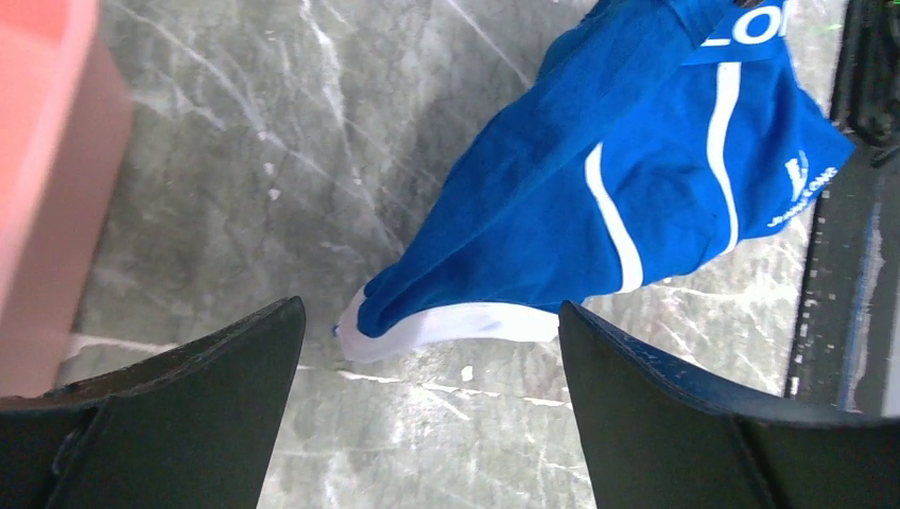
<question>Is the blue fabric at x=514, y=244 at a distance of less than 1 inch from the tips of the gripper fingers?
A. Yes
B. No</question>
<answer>B</answer>
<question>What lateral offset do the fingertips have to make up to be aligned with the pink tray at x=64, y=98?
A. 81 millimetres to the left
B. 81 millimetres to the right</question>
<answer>A</answer>
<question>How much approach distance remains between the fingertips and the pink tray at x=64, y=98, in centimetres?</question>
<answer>1.1 centimetres</answer>
